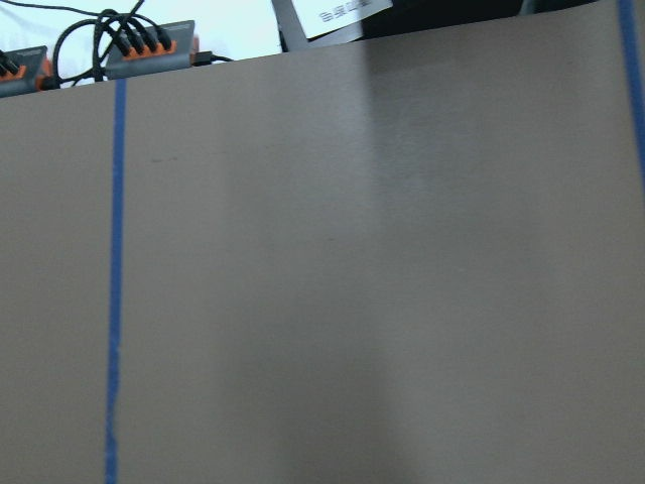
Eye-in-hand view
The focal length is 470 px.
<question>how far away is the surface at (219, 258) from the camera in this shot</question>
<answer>I'd estimate 36.5 cm.</answer>
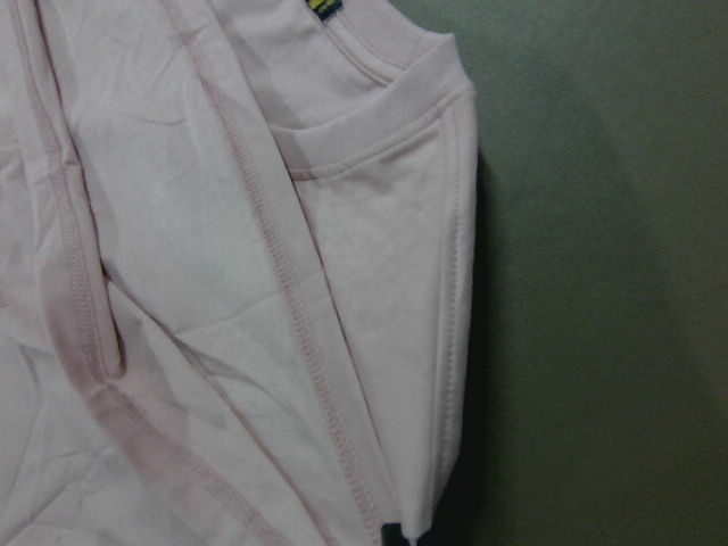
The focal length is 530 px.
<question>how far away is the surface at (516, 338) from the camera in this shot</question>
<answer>I'd estimate 20.4 cm.</answer>
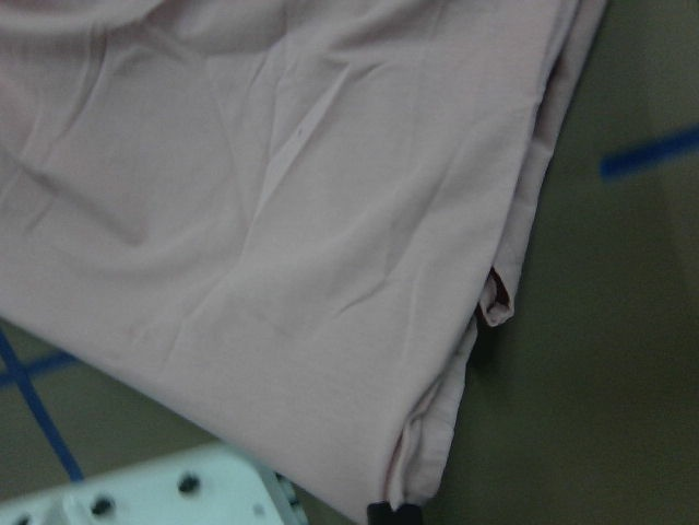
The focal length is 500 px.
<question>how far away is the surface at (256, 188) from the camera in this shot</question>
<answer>I'd estimate 25.0 cm.</answer>
